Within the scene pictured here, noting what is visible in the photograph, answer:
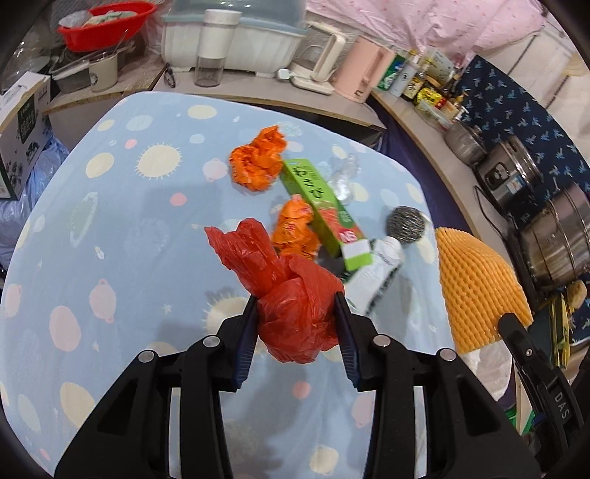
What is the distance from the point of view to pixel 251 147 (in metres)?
0.255

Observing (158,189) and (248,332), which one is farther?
(158,189)

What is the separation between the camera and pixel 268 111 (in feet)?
1.251

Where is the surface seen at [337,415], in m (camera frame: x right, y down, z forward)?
(0.044, 0.184, 0.182)

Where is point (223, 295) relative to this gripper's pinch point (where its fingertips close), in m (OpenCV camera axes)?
(-0.069, 0.019, 0.075)

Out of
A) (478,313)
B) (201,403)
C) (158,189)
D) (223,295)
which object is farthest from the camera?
(158,189)

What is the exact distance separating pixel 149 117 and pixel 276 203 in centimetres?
27.1

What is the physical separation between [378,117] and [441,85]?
19.65 inches

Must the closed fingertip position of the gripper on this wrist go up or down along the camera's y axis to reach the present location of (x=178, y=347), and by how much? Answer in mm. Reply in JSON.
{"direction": "down", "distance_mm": 62}

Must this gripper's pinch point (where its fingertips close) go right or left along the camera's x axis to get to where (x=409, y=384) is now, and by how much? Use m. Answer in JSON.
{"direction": "right", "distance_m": 0.033}

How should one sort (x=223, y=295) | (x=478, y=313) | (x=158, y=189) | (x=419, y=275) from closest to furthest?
1. (x=478, y=313)
2. (x=223, y=295)
3. (x=158, y=189)
4. (x=419, y=275)

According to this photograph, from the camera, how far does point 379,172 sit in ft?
1.321

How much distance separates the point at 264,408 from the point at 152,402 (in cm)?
16.4

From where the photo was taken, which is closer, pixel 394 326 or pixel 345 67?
pixel 394 326

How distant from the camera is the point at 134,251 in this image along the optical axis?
18.9 cm

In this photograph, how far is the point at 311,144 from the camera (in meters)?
0.365

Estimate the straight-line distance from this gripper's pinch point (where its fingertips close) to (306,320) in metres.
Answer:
0.036

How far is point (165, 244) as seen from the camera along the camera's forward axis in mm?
206

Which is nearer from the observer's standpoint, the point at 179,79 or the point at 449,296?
the point at 449,296

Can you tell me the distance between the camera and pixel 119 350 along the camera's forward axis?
0.462 ft

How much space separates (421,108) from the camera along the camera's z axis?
2.341ft

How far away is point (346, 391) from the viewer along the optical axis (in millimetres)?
198

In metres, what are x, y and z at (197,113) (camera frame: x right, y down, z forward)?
(-0.169, -0.216, 0.319)

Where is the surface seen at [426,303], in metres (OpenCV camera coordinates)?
(0.200, 0.099, 0.299)

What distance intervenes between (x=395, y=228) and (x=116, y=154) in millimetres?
421

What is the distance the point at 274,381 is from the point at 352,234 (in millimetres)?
168

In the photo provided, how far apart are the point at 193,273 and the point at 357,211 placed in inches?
9.50
